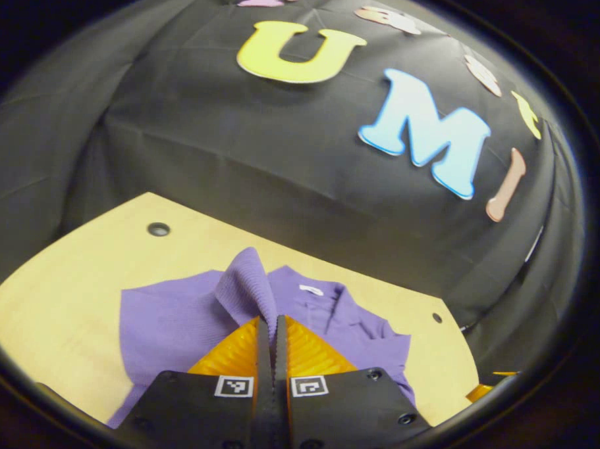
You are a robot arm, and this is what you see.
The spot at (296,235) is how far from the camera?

63.2 cm.

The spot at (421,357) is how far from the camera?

37.7 cm.

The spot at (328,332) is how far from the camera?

37.1 cm.

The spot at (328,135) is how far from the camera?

52.4 cm.

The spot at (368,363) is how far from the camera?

30.5 cm.

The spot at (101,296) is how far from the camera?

20.9 cm.

